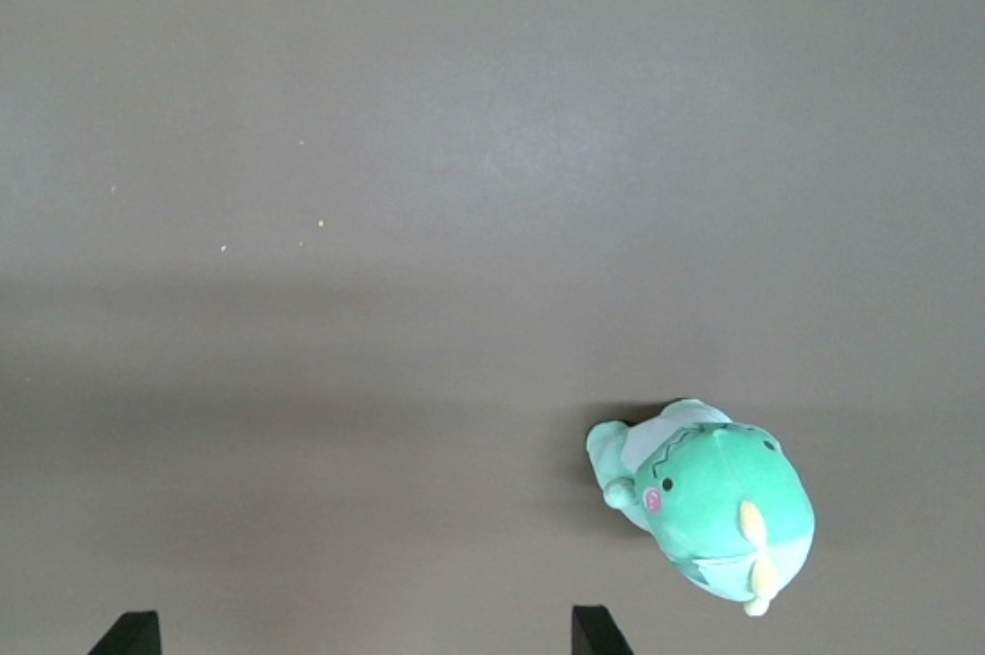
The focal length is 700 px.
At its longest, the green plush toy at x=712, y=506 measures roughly 14.9 cm.
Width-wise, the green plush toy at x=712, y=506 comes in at 9.8 cm.
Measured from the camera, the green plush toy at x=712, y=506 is 41.9 cm away.
